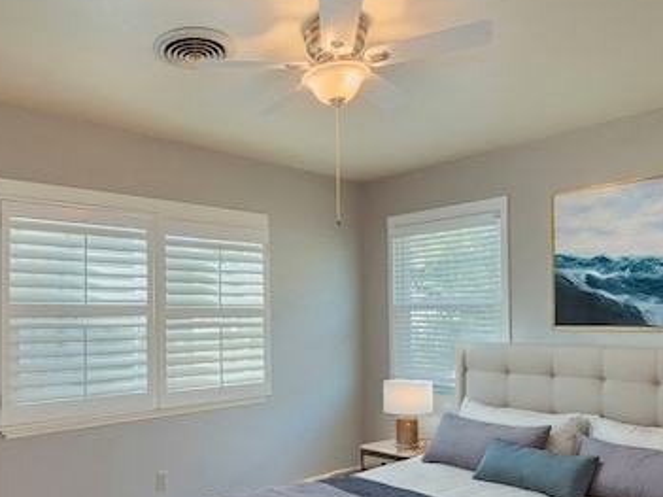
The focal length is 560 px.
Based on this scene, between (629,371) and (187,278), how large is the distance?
110 inches

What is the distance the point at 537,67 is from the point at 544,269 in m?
1.58

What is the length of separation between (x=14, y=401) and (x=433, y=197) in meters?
3.46

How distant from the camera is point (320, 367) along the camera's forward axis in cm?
474

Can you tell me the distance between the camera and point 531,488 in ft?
9.81

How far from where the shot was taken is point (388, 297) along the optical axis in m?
5.00

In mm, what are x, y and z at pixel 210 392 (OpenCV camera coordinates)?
(-884, 1046, 3873)

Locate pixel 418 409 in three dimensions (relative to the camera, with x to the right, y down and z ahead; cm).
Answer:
(61, 118, 411)

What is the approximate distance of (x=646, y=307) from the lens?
3711mm

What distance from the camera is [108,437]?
3291 mm

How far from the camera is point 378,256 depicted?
512cm

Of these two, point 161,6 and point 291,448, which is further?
point 291,448

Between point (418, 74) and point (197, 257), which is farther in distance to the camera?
point (197, 257)

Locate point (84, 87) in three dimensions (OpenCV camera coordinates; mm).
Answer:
(-1331, -853, 2904)

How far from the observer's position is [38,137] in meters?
3.18

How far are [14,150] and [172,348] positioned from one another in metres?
1.60

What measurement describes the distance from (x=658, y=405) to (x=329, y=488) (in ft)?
6.32

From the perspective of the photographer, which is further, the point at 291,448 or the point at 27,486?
the point at 291,448

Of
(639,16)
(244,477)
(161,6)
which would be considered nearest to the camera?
(161,6)

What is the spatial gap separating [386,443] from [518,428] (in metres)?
1.25

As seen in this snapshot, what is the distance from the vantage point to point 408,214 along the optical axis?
4.92m

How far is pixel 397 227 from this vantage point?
196 inches

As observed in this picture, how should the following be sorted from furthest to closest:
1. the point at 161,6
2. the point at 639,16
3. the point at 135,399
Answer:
the point at 135,399 > the point at 639,16 > the point at 161,6
